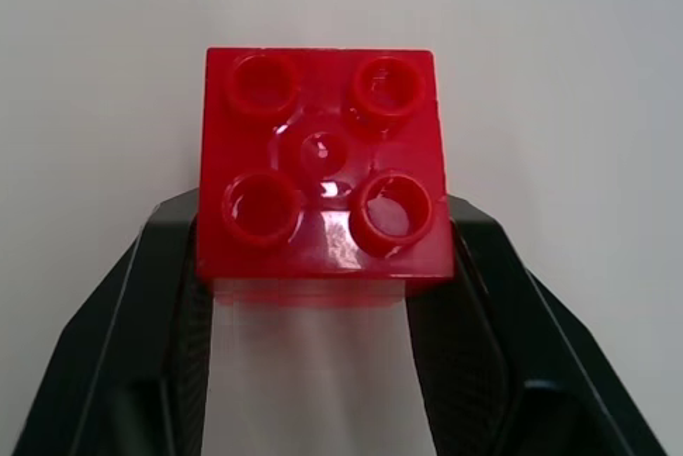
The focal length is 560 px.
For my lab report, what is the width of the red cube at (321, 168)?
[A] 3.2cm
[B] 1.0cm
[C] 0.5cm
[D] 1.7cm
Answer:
A
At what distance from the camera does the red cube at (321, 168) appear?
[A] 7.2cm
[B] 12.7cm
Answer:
A
